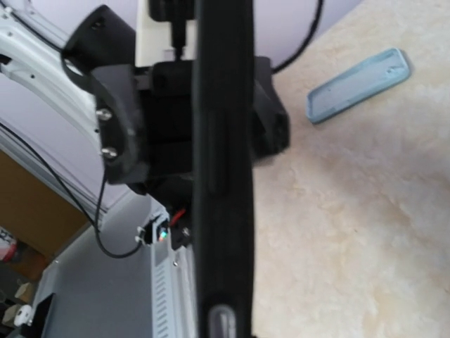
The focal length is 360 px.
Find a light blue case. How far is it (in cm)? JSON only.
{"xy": [383, 70], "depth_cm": 44.8}
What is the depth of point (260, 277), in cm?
37.2
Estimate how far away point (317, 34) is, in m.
0.685
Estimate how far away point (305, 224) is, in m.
0.378
